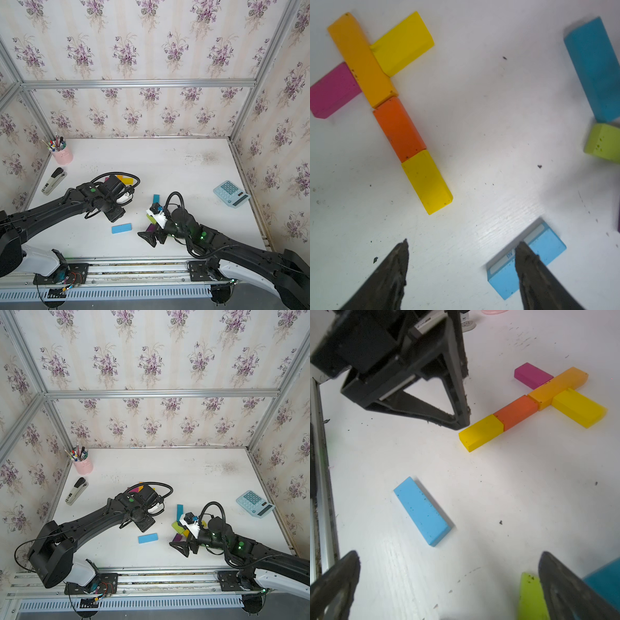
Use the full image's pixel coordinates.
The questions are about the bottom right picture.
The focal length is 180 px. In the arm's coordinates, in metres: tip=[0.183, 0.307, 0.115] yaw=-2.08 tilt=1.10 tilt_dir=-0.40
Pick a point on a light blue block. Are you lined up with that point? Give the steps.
Light blue block: at (421, 511)
Spot straight below the gripper: (468, 579)
Offset right in the picture ≈ -0.051 m
Offset up in the picture ≈ 0.064 m
Picture right, in the arm's axes = (cos(yaw), sin(yaw)) = (cos(-2.08), sin(-2.08)) = (-0.487, -0.873)
Picture up, in the arm's axes = (-sin(yaw), cos(yaw)) = (0.873, -0.487)
Move = offset right × picture right + offset up × picture up = -0.051 × (-0.487, -0.873) + 0.064 × (0.873, -0.487) = (0.081, 0.013) m
Goal = tip + move = (0.183, 0.307) + (0.081, 0.013) = (0.264, 0.320) m
Length of the move = √(0.081² + 0.013²) = 0.082 m
Lined up (within 0.02 m)? 0.082 ≥ 0.02, so no
